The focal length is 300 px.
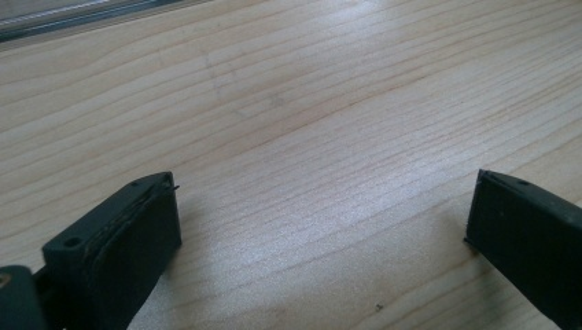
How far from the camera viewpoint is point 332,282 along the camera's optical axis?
9.1 cm

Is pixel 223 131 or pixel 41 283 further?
pixel 223 131

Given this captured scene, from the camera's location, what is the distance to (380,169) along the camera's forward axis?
0.353 feet

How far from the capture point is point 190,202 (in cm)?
10.3

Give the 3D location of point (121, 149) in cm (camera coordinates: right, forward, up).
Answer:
(-6.5, 11.3, 0.6)

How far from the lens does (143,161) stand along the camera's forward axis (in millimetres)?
111

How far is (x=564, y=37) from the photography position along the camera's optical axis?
0.135 meters

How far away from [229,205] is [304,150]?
0.110 ft

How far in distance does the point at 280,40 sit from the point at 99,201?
3.92 inches

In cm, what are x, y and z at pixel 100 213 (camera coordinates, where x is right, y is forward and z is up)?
(-4.1, 6.4, -1.1)

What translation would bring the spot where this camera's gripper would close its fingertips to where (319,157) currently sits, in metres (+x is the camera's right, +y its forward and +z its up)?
(0.001, -0.003, 0.010)

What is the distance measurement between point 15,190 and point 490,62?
0.195m

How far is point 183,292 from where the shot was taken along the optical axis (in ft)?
0.297

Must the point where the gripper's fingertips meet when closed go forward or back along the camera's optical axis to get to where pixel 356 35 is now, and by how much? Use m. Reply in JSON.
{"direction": "forward", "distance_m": 0.024}

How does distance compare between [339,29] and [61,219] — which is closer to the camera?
[61,219]

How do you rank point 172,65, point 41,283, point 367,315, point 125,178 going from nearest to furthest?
point 41,283 < point 367,315 < point 125,178 < point 172,65

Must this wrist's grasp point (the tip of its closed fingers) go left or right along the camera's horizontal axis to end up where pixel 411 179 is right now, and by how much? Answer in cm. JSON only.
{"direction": "right", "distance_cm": 3.3}

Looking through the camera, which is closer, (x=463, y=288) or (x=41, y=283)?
(x=41, y=283)

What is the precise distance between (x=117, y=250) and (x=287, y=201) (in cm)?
5.4

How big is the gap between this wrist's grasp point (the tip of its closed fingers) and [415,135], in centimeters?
4.2

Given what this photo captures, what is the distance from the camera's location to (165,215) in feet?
0.260

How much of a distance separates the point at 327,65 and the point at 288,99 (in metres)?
0.025

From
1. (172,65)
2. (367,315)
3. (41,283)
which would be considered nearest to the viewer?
(41,283)

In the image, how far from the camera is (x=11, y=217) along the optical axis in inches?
4.01

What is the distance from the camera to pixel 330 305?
0.289 feet

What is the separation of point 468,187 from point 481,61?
6.3cm

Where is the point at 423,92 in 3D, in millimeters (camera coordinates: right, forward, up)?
(55, 123, 30)
